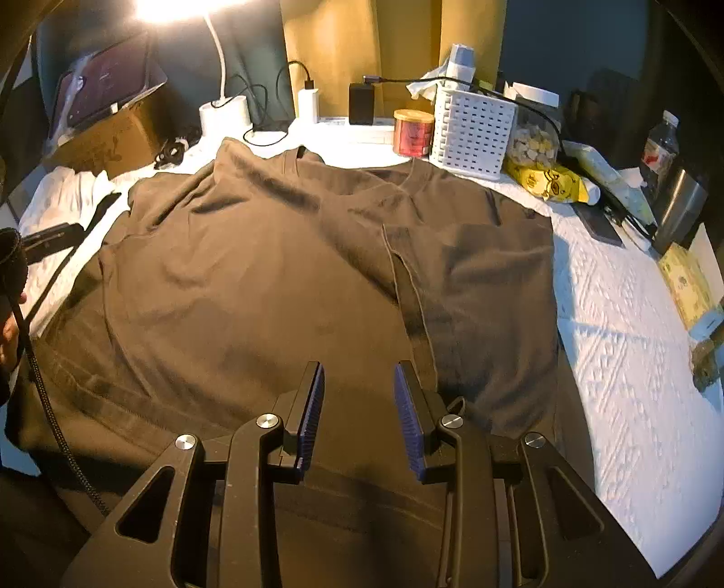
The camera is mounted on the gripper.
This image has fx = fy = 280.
What's the straight distance from the spot at pixel (454, 358) over to the red tin at (412, 132)?
[a] 58 cm
[b] 31 cm
b
I want to know how far the yellow packet at (549, 183) is from the camera.
[a] 11 cm
[b] 7 cm
[c] 17 cm
[d] 27 cm
d
Is the white basket at (470, 131) less than 68 cm away from where the picture was taken?
[a] No
[b] Yes
b
I'm checking: the red tin at (412, 132) further than 20 cm from the camera?
[a] Yes
[b] No
a
